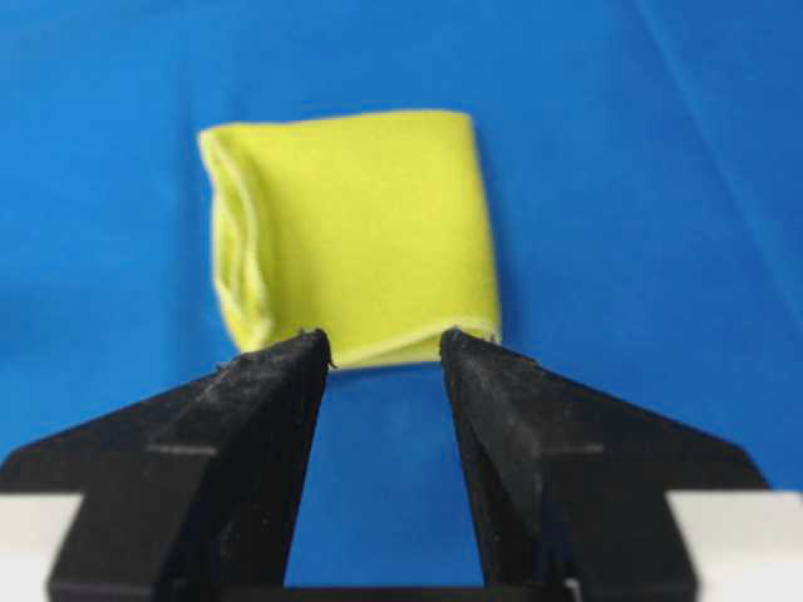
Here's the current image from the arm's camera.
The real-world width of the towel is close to 14 cm.
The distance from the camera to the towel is 41 cm.
